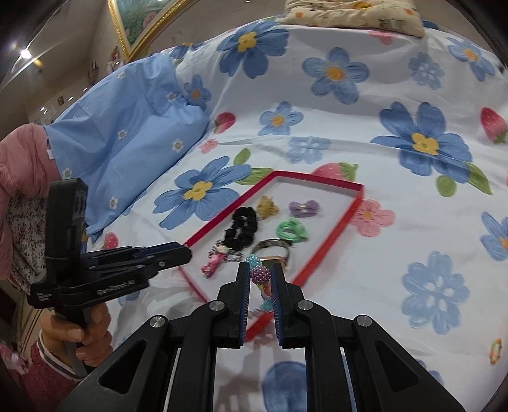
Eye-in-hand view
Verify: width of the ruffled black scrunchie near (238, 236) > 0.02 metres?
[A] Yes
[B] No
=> [A]
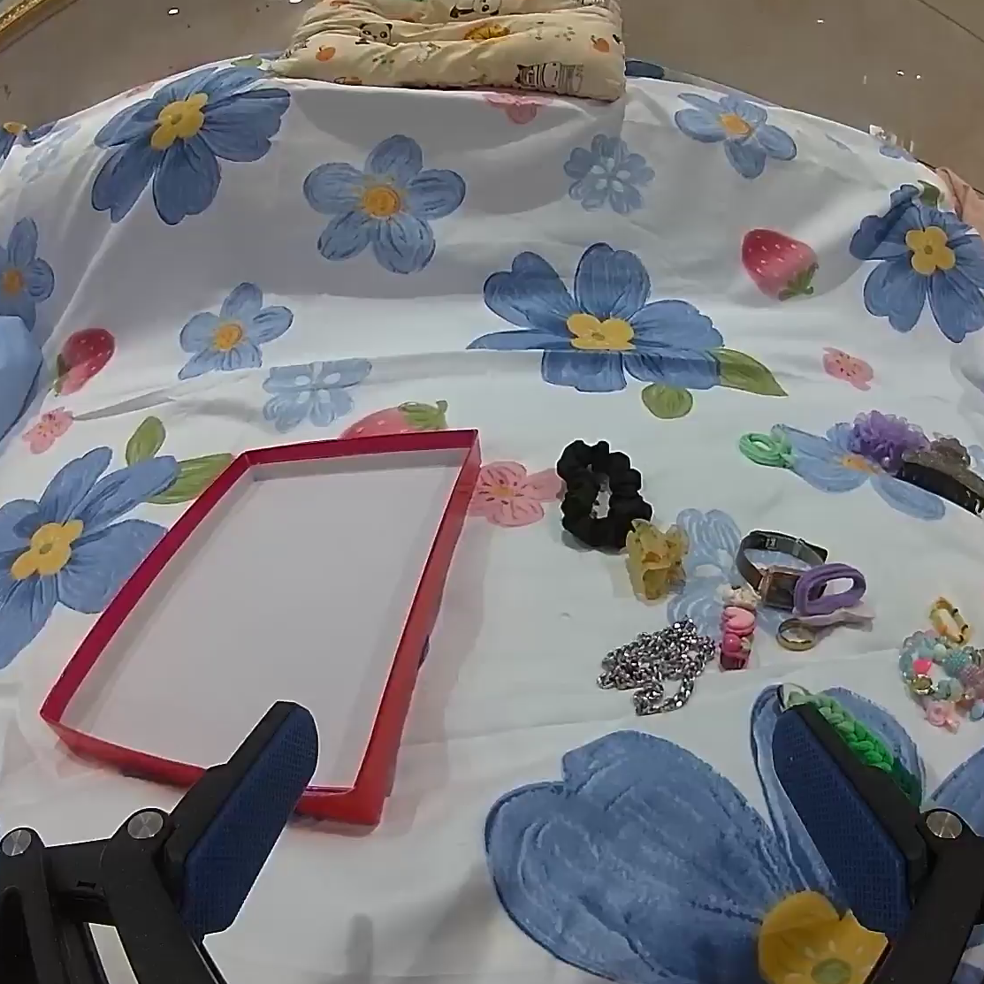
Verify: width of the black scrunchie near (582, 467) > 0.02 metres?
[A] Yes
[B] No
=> [A]
